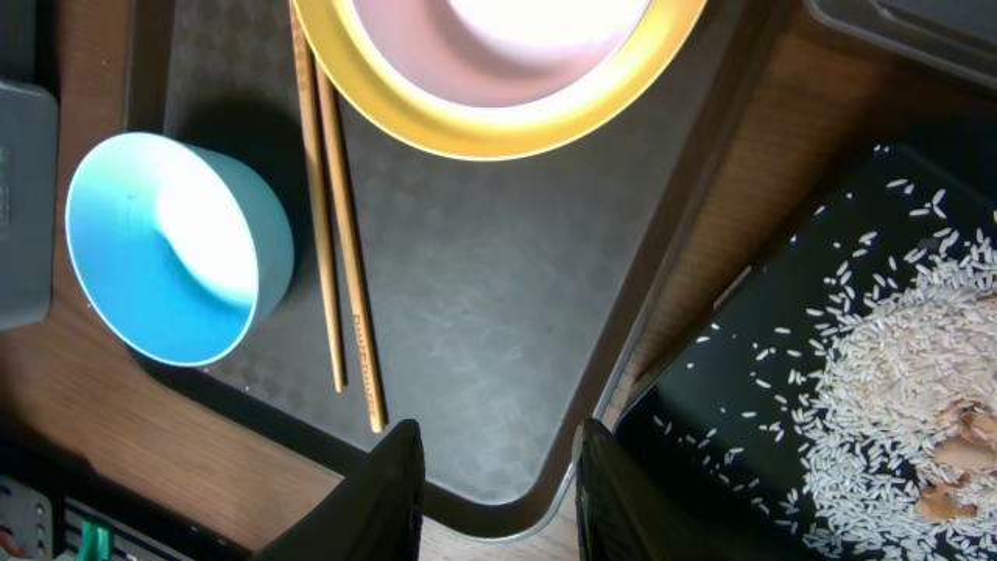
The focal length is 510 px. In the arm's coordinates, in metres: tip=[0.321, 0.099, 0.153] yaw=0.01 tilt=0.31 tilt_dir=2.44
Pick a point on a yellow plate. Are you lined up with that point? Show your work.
Yellow plate: pixel (469, 133)
Where the gripper would land: (573, 276)
Gap right in the image ≈ -0.048 m
Gap up in the image ≈ 0.068 m
Image right, in the arm's axes = (cos(yaw), sin(yaw)) = (cos(0.01), sin(0.01)) = (1.000, 0.010)
Image up, in the arm's axes = (-sin(yaw), cos(yaw)) = (-0.010, 1.000)
Move = gap right × image right + gap up × image up = -0.048 × (1.000, 0.010) + 0.068 × (-0.010, 1.000) = (-0.049, 0.068) m
Target = tip + move = (0.321, 0.099) + (-0.049, 0.068) = (0.272, 0.167) m
Distance to move = √((-0.049)² + 0.068²) = 0.084 m
Lined up (within 0.02 m)? 0.084 ≥ 0.02, so no
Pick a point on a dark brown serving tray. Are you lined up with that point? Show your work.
Dark brown serving tray: pixel (521, 248)
Where the gripper would land: (573, 276)
Gap right in the image ≈ -0.026 m
Gap up in the image ≈ 0.013 m
Image right, in the arm's axes = (cos(yaw), sin(yaw)) = (cos(0.01), sin(0.01)) = (1.000, 0.010)
Image up, in the arm's axes = (-sin(yaw), cos(yaw)) = (-0.010, 1.000)
Move = gap right × image right + gap up × image up = -0.026 × (1.000, 0.010) + 0.013 × (-0.010, 1.000) = (-0.026, 0.013) m
Target = tip + move = (0.321, 0.099) + (-0.026, 0.013) = (0.295, 0.112) m
Distance to move = √((-0.026)² + 0.013²) = 0.029 m
Lined up (within 0.02 m)? 0.029 ≥ 0.02, so no
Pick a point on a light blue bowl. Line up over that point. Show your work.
Light blue bowl: pixel (178, 231)
Where the gripper would land: (573, 276)
Gap right in the image ≈ -0.237 m
Gap up in the image ≈ 0.014 m
Image right, in the arm's axes = (cos(yaw), sin(yaw)) = (cos(0.01), sin(0.01)) = (1.000, 0.010)
Image up, in the arm's axes = (-sin(yaw), cos(yaw)) = (-0.010, 1.000)
Move = gap right × image right + gap up × image up = -0.237 × (1.000, 0.010) + 0.014 × (-0.010, 1.000) = (-0.237, 0.012) m
Target = tip + move = (0.321, 0.099) + (-0.237, 0.012) = (0.084, 0.111) m
Distance to move = √((-0.237)² + 0.012²) = 0.237 m
Lined up before the move (within 0.02 m)? 0.237 ≥ 0.02, so no
